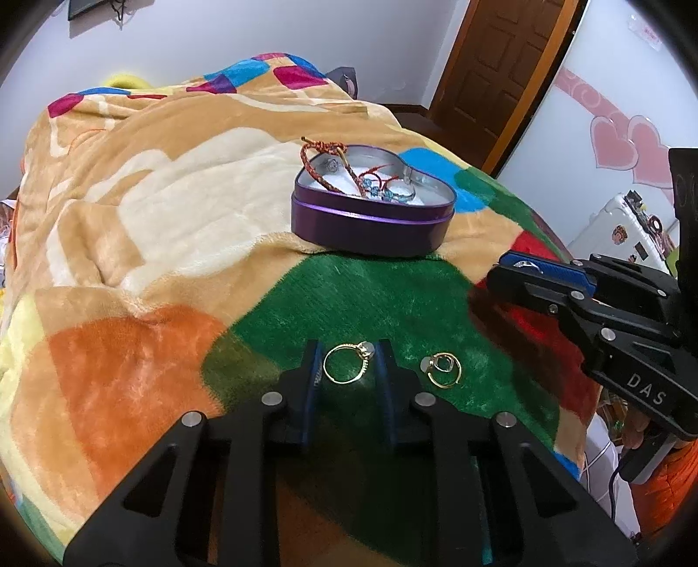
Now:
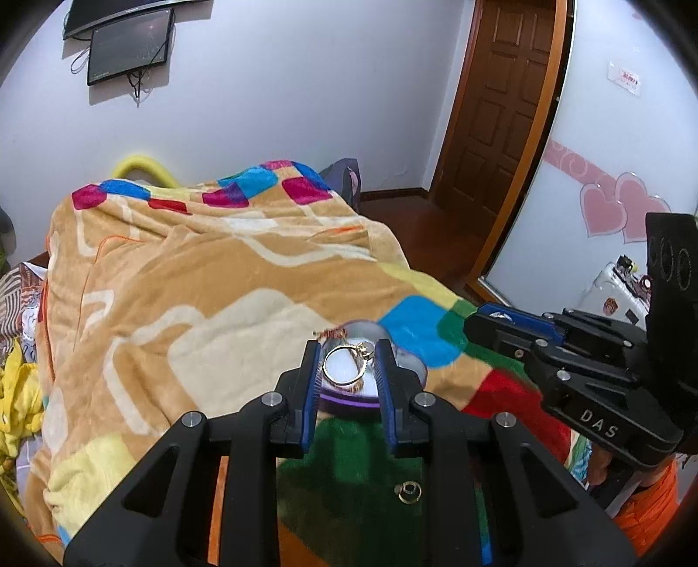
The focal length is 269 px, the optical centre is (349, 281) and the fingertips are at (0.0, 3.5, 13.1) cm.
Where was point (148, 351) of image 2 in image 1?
[98, 204]
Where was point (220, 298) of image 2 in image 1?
[190, 138]
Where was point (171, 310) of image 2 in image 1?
[132, 159]
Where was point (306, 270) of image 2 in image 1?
[297, 116]
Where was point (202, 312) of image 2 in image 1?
[167, 154]
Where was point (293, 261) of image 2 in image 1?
[282, 108]
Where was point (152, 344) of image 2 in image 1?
[105, 198]
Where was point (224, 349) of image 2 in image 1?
[186, 188]
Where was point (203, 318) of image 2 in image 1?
[167, 160]
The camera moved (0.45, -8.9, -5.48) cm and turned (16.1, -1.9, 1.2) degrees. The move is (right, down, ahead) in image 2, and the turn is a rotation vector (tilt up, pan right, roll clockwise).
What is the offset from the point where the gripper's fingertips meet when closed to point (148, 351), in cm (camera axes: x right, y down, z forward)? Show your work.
In image 1: (98, 204)
Lens distortion: too large to triangulate
Depth ≈ 21.5 cm
Right of the camera ≈ -20.9 cm
Down from the camera ≈ 7.3 cm
Offset = (right, down, depth) - fingertips = (-20.9, 7.3, 21.5) - (0.0, 3.5, 13.1) = (-20.9, 3.8, 8.4) cm
Between the fingers? no
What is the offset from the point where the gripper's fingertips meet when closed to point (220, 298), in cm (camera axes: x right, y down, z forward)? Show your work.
In image 1: (190, 138)
Lens distortion: too large to triangulate
Depth ≈ 27.9 cm
Right of the camera ≈ -14.6 cm
Down from the camera ≈ 1.9 cm
Offset = (right, down, depth) - fingertips = (-14.6, 1.9, 27.9) - (0.0, 3.5, 13.1) = (-14.6, -1.6, 14.8) cm
Between the fingers? no
